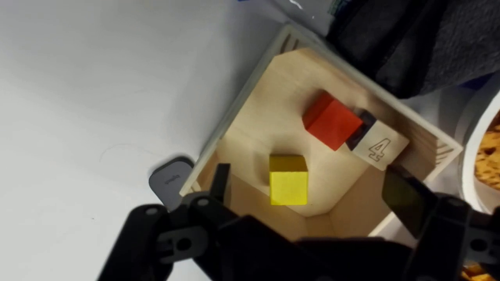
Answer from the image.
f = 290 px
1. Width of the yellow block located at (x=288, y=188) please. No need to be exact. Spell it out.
three centimetres
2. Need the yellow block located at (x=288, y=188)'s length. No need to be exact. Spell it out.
four centimetres
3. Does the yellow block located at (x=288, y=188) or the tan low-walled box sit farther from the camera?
the yellow block
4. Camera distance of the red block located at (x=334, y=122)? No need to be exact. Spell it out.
twenty centimetres
